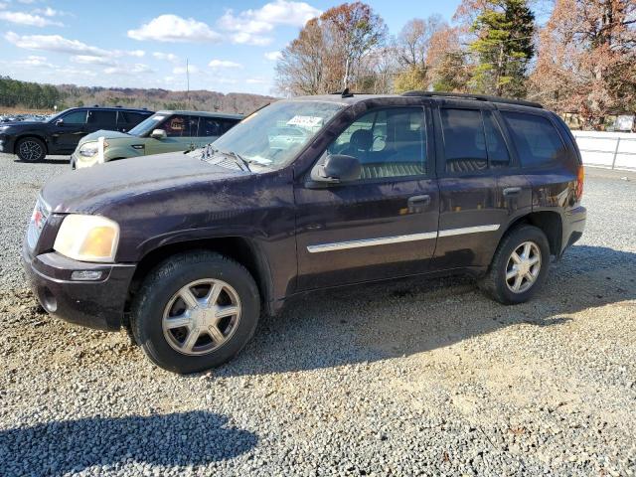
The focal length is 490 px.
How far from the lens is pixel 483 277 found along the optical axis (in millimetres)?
4449

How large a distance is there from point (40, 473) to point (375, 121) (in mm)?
3007

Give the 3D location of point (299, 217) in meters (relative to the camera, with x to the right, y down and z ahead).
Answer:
(-0.12, -0.14, 3.29)

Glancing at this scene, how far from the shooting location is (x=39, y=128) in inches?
558

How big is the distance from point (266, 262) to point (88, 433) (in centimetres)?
140

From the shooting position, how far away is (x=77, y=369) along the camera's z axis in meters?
3.13

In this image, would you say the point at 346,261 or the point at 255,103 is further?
the point at 255,103

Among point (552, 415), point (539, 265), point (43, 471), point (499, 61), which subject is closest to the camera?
point (43, 471)

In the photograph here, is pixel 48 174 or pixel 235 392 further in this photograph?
pixel 48 174

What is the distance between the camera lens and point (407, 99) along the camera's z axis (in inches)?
154

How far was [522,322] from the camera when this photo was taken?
4230 millimetres

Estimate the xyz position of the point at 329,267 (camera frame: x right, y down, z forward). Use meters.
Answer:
(0.08, 0.21, 3.51)

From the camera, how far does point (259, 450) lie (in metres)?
2.51

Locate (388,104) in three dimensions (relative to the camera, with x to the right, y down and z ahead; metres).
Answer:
(0.54, -1.04, 3.81)

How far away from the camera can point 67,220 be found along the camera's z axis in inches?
115

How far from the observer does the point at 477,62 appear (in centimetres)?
4481

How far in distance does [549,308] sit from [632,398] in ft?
4.75

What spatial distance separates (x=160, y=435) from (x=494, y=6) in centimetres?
4754

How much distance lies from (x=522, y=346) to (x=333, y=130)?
7.20ft

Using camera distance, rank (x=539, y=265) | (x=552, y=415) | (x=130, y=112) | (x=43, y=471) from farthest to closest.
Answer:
(x=130, y=112) → (x=539, y=265) → (x=552, y=415) → (x=43, y=471)

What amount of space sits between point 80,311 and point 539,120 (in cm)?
420

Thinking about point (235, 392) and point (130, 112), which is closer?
point (235, 392)

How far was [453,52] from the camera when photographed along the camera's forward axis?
46.1 meters
